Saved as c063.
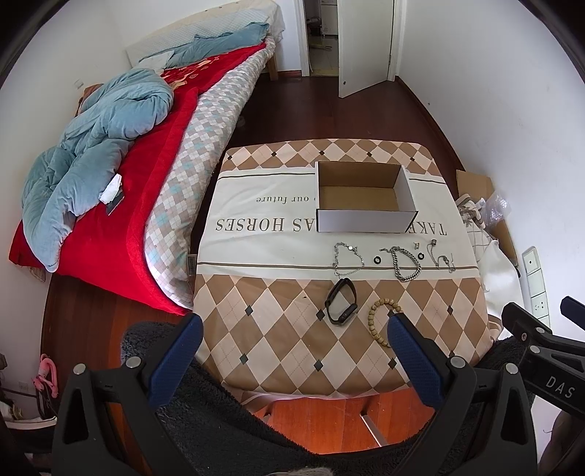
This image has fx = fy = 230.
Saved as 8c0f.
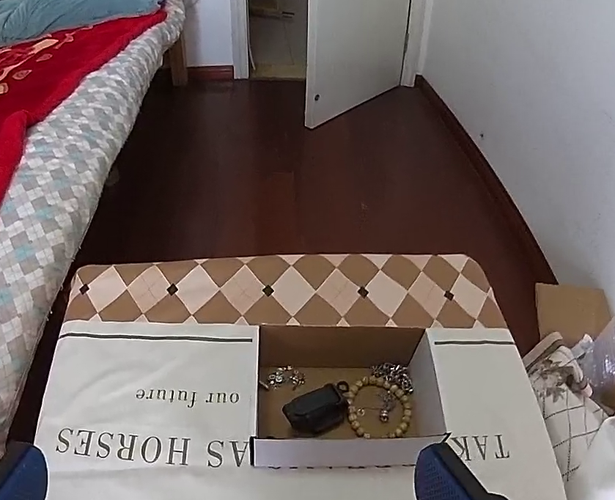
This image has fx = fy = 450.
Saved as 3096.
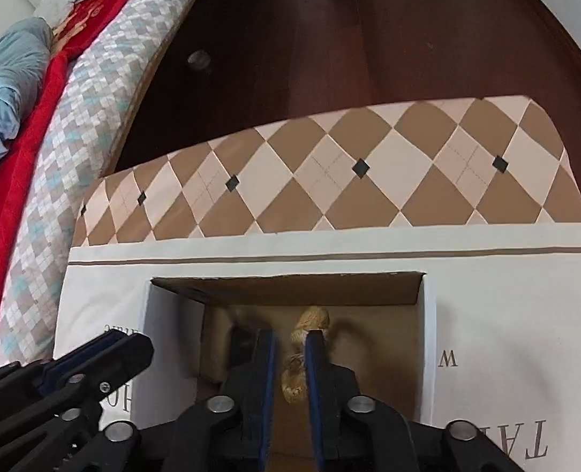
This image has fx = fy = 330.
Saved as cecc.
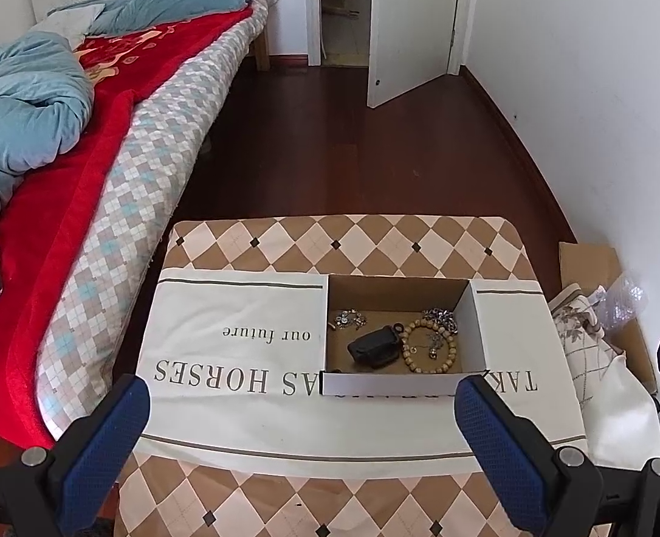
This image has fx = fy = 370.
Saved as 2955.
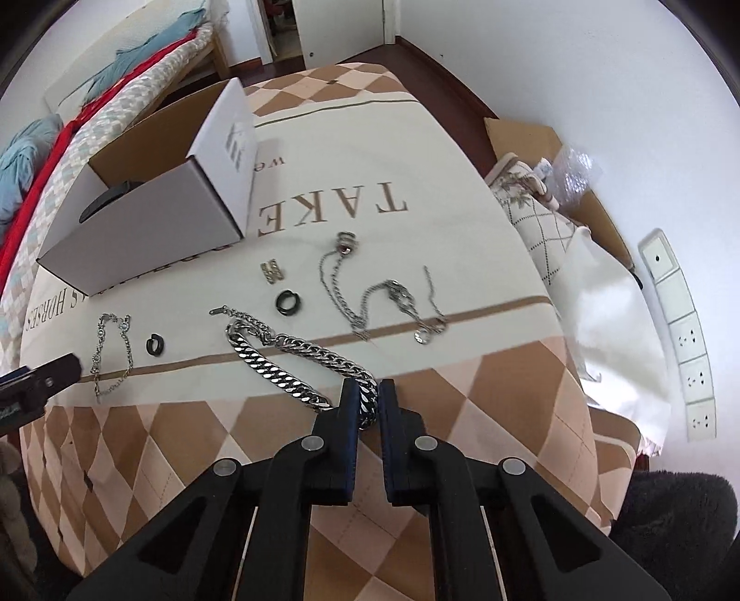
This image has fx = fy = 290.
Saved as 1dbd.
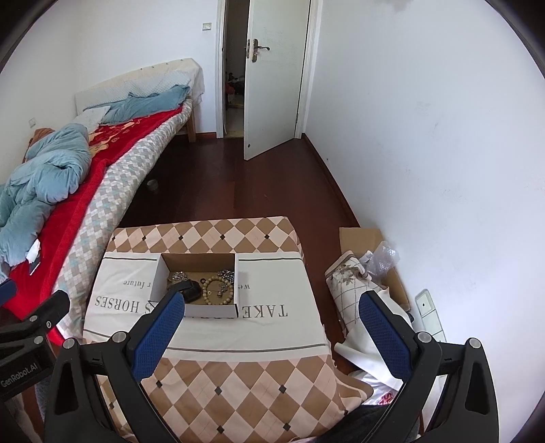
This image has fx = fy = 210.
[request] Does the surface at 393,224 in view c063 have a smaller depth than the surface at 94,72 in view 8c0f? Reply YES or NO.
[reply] YES
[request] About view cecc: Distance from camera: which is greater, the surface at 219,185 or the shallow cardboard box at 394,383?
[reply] The surface at 219,185
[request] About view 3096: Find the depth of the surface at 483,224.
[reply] ~21.7cm
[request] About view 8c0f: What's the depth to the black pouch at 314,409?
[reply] ~39.0cm
